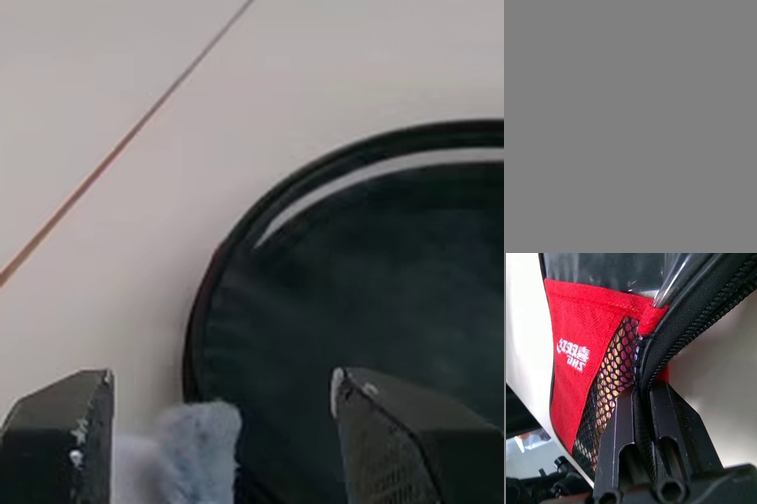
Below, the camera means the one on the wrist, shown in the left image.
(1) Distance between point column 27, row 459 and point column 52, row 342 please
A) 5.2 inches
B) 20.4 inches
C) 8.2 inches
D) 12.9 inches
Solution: C
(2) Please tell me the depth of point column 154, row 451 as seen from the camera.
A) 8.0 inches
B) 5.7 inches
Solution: A
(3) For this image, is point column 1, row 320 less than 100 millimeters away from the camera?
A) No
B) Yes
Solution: A
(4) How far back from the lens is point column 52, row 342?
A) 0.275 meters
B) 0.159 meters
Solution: A
